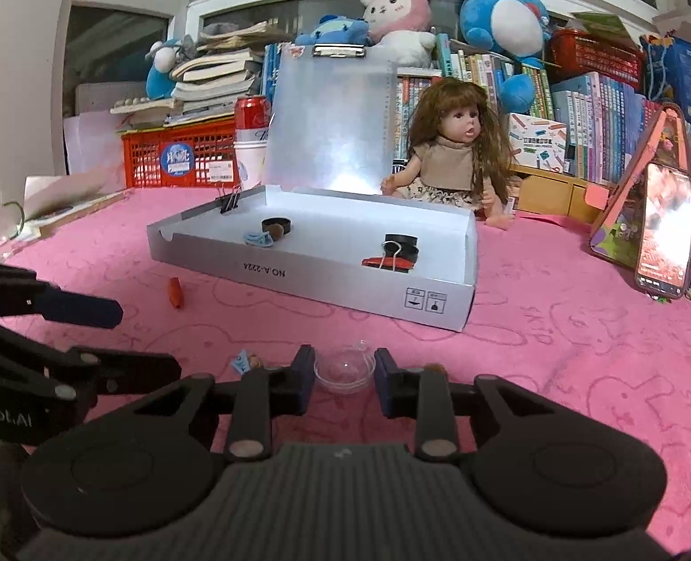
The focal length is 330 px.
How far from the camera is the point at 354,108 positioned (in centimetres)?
53.1

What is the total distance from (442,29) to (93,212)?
33.36 inches

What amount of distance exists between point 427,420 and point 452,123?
48.0 centimetres

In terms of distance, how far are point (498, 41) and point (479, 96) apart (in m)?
0.217

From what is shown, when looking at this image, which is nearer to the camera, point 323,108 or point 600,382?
point 600,382

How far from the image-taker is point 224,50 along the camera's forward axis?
0.538m

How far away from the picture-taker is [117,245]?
0.334 metres

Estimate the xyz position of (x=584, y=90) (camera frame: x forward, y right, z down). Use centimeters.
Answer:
(43.5, 46.7, -36.6)

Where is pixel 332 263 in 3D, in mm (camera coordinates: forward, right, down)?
(224, -9, -12)

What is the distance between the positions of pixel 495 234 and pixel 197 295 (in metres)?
0.379

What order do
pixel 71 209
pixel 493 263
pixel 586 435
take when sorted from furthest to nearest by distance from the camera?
pixel 71 209
pixel 493 263
pixel 586 435

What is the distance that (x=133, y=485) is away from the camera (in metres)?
0.040

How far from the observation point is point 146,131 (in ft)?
1.961

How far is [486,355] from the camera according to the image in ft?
0.639

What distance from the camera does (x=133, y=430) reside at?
0.054 metres

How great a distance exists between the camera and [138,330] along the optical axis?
0.196m

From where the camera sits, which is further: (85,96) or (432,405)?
(85,96)

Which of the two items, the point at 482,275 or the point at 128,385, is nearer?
the point at 128,385

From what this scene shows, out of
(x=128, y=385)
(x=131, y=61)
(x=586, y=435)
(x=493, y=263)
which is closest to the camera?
(x=586, y=435)

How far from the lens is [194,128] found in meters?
0.589

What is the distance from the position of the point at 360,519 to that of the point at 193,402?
0.165 feet

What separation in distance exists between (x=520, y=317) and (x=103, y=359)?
26.7 cm

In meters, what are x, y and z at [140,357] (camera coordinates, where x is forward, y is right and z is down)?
(0.116, -0.085, 0.033)
